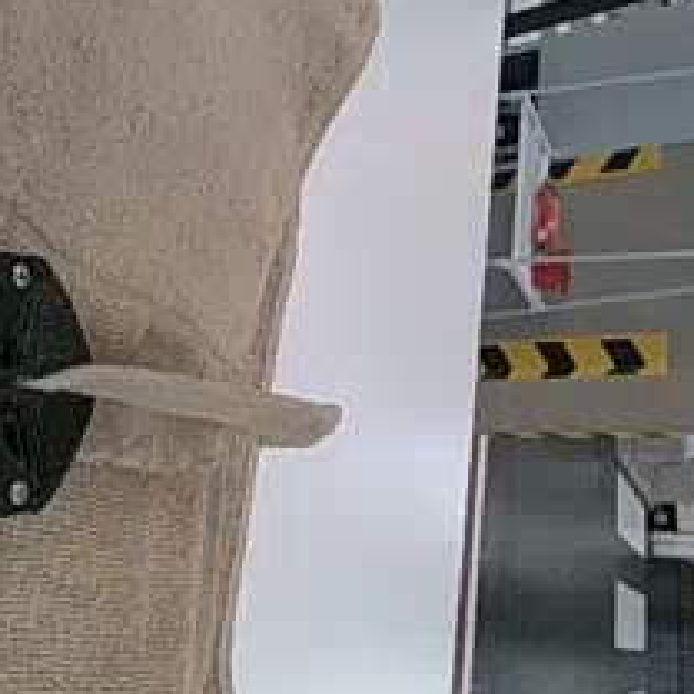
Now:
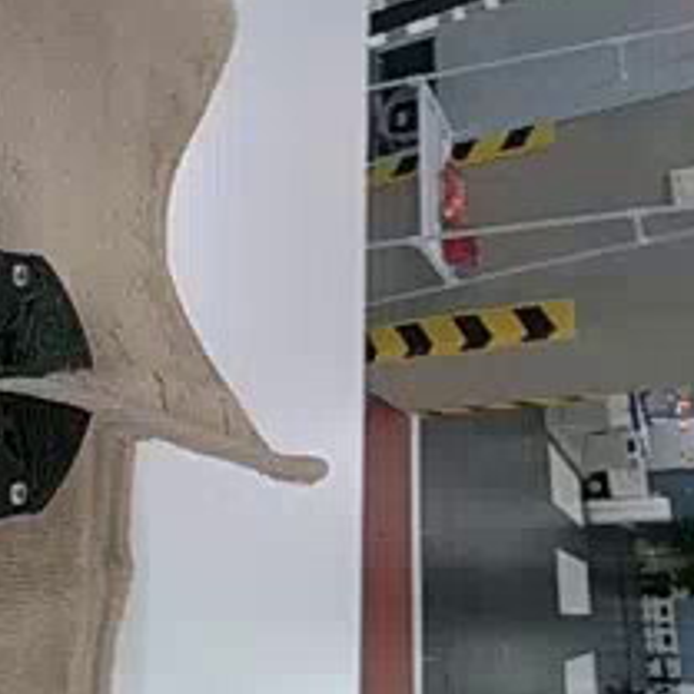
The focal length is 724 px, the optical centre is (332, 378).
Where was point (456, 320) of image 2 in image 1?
[539, 346]
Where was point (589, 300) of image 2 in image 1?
[684, 338]
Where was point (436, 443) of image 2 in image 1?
[502, 464]
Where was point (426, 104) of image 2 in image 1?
[528, 120]
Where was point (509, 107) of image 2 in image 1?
[616, 128]
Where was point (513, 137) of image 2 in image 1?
[615, 160]
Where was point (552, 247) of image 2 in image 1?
[650, 279]
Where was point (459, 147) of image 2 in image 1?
[558, 167]
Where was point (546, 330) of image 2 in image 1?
[634, 364]
